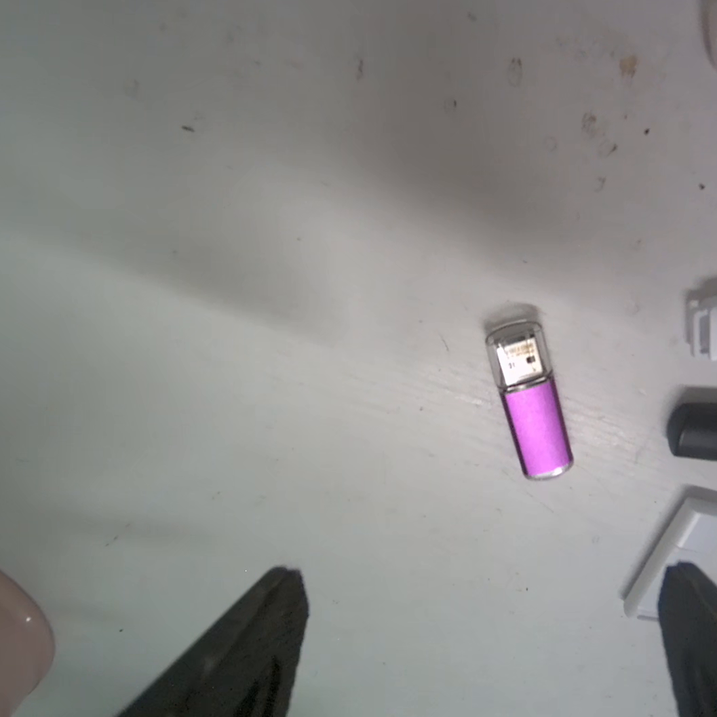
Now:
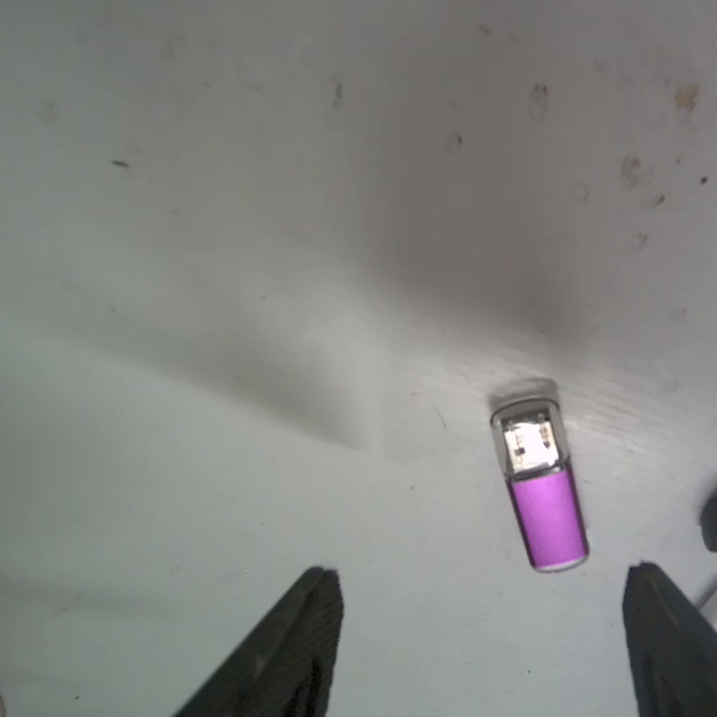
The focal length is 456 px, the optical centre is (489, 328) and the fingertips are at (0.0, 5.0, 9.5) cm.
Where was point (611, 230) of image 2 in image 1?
[576, 174]
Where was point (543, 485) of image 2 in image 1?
[530, 396]
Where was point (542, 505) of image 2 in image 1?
[531, 419]
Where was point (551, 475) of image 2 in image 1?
[537, 387]
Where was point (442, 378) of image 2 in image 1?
[443, 306]
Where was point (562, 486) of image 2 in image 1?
[546, 397]
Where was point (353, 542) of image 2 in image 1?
[369, 461]
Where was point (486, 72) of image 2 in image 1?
[472, 49]
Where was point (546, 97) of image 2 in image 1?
[520, 68]
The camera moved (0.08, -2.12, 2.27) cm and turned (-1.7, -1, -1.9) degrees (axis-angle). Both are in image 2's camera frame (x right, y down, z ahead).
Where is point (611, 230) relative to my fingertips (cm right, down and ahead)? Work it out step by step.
Match in image 1: (576, 174)
Lens distortion: small, but non-square pixels can throw off triangulation
Estimated depth ≈ 9.4 cm
Right of the camera = (x − centre x) × depth ÷ focal length = (611 − 489) × 9.4 ÷ 456 = 2.5 cm
Down from the camera = (y − centre y) × depth ÷ focal length = (230 − 328) × 9.4 ÷ 456 = -2.0 cm
Offset = (right, down, depth) − fingertips = (2.5, -2.0, 9.4) − (0.0, 5.0, 9.5) = (2.5, -7.0, -0.1) cm
Between the fingers? no
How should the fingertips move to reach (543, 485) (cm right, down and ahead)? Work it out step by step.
Match in image 1: (530, 396)
Lens distortion: small
Without the rotation = (530, 396) rotated by (1.7, 1, 1.9) degrees = (536, 384)
Shift in y = 384 − 485 = -101 px
Pixels from centre = 384 − 328 = 56 px
Depth = (focal length × move down − pixels from centre × move ahead) ÷ shift = (456 × (-2.12) − 56 × 2.27) ÷ (-101) = (-966.72 − 127.12) ÷ (-101) = -1093.84 ÷ (-101) = 10.8 cm
Right of the camera ≈ 1.3 cm
Down from the camera ≈ 3.5 cm
Offset = (right, down, depth) − fingertips = (1.3, 3.5, 10.8) − (0.0, 5.0, 9.5) = (1.3, -1.5, 1.3) cm
Between the fingers? no
